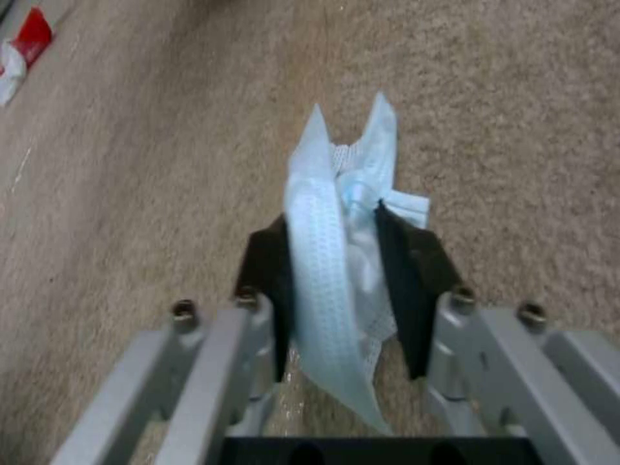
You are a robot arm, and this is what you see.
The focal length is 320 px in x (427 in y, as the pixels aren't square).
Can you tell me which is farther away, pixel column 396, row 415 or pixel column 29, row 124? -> pixel column 29, row 124
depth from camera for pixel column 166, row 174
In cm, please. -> 25.4 cm
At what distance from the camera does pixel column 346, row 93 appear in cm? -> 17.6 cm
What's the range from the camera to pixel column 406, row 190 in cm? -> 13.7 cm
